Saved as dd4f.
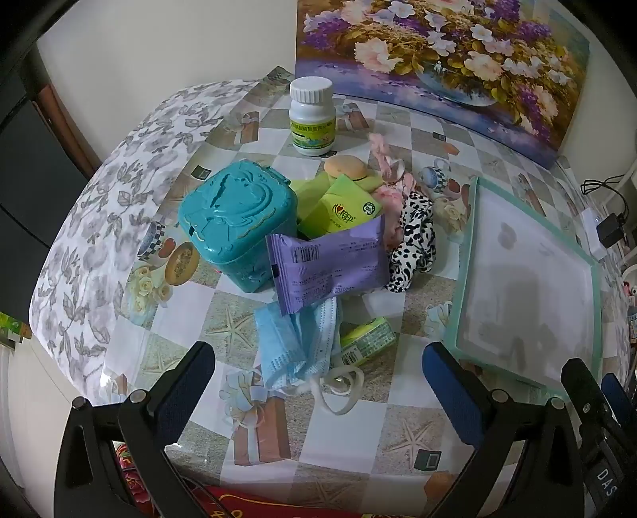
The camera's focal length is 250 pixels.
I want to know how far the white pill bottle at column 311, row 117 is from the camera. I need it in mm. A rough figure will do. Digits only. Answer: 246
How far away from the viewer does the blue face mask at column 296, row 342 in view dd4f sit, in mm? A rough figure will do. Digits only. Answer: 158
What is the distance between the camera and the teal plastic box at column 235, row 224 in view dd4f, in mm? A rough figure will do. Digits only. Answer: 158
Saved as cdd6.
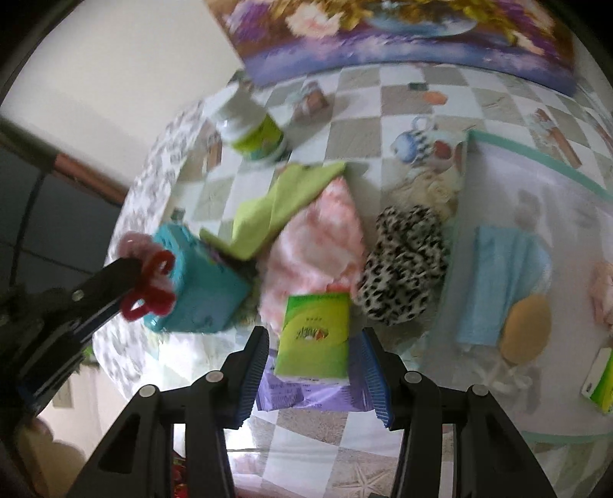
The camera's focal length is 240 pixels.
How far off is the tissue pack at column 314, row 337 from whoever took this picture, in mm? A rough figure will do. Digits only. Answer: 146
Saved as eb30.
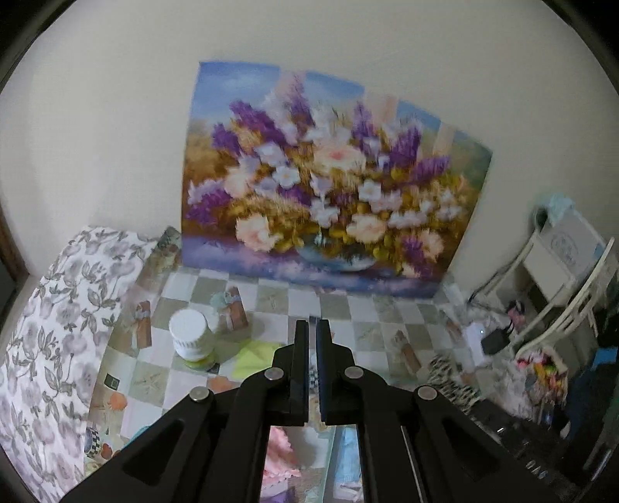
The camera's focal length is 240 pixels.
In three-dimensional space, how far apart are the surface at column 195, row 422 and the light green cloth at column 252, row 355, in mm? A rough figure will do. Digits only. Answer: 332
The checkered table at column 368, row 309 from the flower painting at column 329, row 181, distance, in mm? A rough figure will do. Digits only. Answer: 269
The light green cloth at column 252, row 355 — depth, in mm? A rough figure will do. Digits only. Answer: 357
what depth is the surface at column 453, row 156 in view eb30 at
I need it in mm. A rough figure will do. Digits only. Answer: 368
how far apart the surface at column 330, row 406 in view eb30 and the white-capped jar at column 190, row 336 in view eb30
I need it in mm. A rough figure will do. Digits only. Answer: 244
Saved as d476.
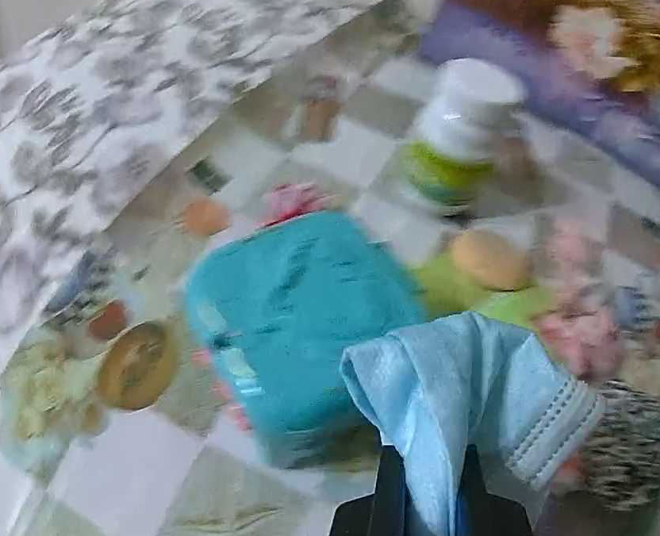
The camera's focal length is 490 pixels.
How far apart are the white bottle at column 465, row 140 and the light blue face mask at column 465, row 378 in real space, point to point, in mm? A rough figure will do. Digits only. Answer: 208
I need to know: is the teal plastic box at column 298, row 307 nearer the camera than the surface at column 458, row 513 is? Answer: No
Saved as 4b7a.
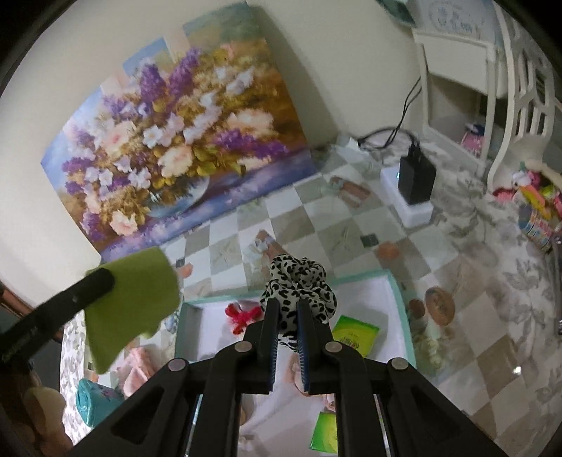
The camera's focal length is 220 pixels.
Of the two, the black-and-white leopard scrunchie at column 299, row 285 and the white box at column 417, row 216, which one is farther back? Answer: white box
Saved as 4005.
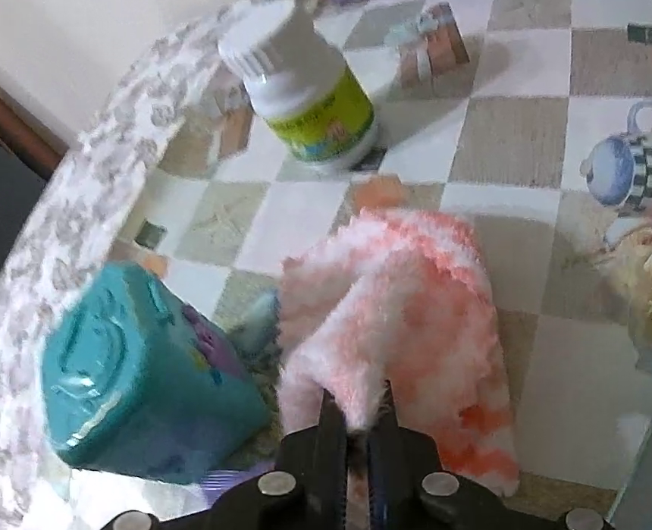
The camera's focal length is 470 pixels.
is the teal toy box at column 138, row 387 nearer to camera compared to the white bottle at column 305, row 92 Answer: Yes
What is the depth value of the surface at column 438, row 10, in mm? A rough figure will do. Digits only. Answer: 327
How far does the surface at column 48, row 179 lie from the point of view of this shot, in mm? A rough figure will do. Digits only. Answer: 1327
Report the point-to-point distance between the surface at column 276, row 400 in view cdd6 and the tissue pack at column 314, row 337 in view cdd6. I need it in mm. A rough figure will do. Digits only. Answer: 77
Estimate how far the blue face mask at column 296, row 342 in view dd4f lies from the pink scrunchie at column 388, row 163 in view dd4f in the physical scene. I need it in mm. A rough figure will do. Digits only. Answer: 195
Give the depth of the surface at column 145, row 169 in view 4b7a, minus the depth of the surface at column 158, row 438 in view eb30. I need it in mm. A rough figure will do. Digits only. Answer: 305
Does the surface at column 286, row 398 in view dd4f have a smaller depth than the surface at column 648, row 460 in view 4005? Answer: No
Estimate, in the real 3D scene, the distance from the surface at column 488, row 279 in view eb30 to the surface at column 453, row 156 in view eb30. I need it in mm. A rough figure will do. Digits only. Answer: 491
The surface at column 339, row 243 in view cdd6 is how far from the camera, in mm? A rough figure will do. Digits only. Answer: 178
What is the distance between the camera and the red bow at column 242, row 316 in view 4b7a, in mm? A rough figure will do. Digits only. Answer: 261
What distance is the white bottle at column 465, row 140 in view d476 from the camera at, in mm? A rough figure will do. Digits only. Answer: 282
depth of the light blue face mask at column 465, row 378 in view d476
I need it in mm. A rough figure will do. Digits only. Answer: 109
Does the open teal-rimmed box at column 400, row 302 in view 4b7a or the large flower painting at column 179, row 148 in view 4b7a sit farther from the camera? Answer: large flower painting
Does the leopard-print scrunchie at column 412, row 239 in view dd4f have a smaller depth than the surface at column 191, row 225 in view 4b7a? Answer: Yes
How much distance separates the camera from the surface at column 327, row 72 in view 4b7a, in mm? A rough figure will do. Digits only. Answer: 340
